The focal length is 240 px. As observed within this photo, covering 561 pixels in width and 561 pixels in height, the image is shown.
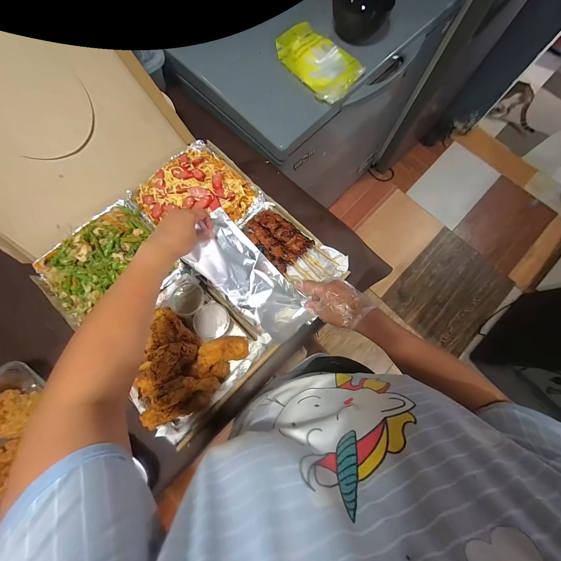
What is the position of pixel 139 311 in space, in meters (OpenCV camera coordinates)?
(-0.165, 0.036, 0.277)

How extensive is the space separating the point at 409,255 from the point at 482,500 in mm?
1410

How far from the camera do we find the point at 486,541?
0.140 m

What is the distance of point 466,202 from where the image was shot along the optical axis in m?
1.457

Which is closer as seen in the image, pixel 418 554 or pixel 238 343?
pixel 418 554

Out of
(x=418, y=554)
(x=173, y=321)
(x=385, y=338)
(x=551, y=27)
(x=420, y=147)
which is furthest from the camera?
(x=420, y=147)

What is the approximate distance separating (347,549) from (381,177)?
5.434 ft

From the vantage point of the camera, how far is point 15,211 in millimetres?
482

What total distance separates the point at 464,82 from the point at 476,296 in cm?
115.9

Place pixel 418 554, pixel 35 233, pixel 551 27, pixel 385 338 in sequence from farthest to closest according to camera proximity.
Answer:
pixel 551 27, pixel 35 233, pixel 385 338, pixel 418 554

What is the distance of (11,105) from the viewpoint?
44.0cm

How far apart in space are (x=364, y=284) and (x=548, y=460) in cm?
38.7

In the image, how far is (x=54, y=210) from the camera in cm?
51.7

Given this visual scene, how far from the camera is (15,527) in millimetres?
139

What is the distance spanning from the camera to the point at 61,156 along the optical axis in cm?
50.0

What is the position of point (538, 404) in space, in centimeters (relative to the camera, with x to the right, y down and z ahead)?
(114.2, 55.1, 105.2)

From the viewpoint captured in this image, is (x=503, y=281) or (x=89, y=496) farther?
(x=503, y=281)

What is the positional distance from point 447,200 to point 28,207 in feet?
6.191

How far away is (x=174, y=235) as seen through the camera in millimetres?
350

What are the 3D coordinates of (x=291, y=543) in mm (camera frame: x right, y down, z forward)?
(7, 168, 152)

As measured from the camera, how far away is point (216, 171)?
0.507 meters

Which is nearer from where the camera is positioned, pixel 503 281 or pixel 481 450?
pixel 481 450

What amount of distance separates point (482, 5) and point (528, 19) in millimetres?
569
